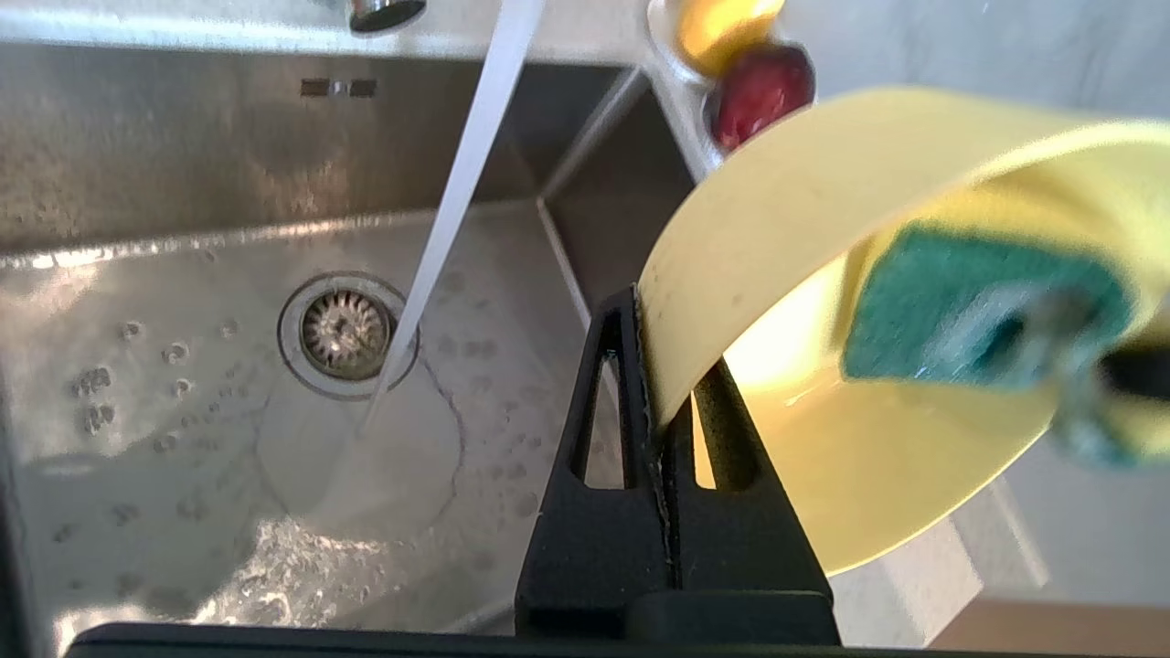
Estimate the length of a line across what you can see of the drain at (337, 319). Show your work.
Actual span ≈ 11.1 cm
Opposite edges: (314, 390), (354, 272)
Apparent span = √((354 - 314)² + (390 - 272)²) = 125 px
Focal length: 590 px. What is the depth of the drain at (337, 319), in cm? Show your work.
Distance from the camera = focal length · actual span / apparent span = 590 · 11.1 / 125 = 52.4 cm
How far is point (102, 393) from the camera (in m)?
0.410
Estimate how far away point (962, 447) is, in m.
0.158
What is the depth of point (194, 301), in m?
0.457
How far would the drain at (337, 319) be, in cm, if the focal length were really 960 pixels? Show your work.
Distance from the camera = focal length · actual span / apparent span = 960 · 11.1 / 125 = 85.2 cm
